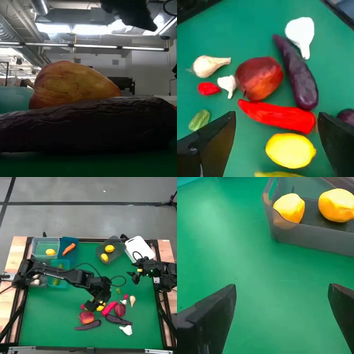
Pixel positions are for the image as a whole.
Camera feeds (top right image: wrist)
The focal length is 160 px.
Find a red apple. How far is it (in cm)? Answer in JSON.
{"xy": [258, 82], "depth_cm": 24.0}
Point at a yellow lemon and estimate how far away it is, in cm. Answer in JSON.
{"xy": [290, 150], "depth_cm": 21.1}
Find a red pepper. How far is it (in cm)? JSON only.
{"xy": [276, 114], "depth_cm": 24.5}
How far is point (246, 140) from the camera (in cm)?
27.3
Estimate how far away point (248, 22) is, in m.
0.35
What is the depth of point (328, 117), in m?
0.10
